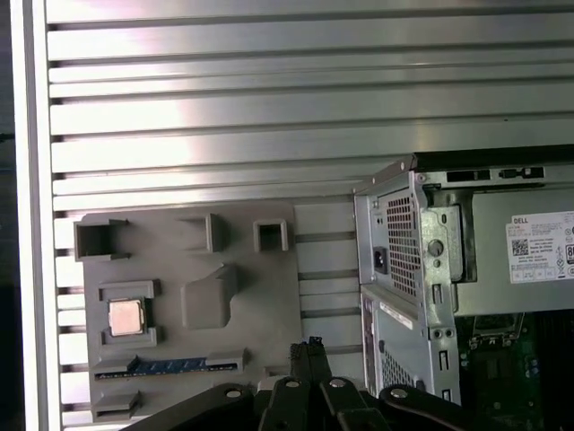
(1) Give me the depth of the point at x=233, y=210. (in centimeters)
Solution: 36.9
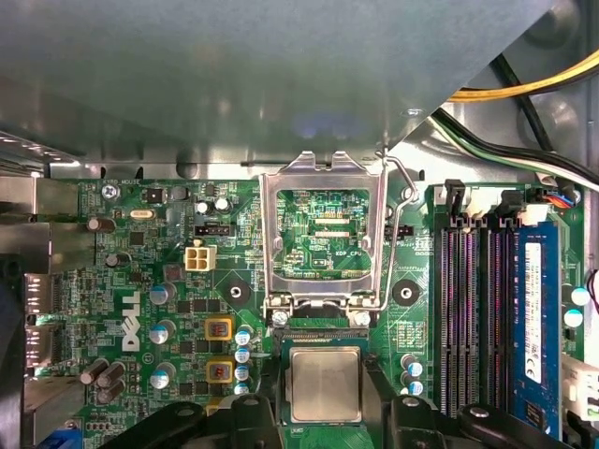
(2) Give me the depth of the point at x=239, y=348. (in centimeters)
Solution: 16.0
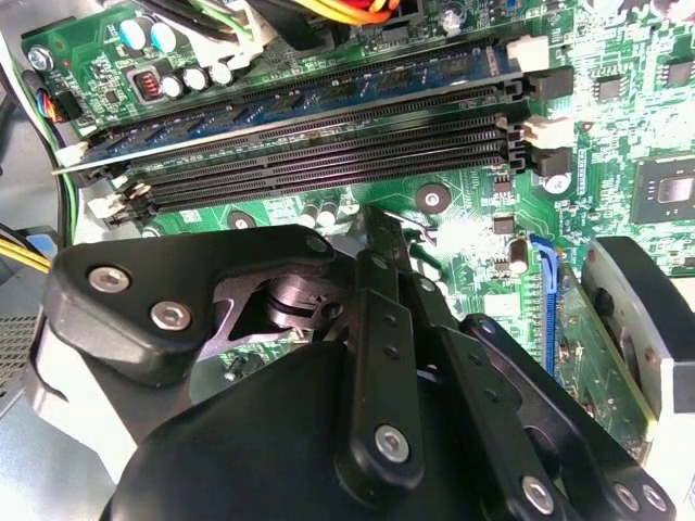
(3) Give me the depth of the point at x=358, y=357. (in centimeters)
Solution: 7.9
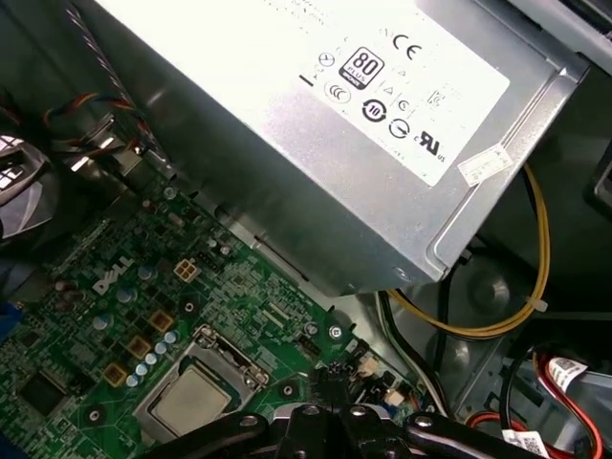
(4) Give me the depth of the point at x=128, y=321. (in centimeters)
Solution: 21.7
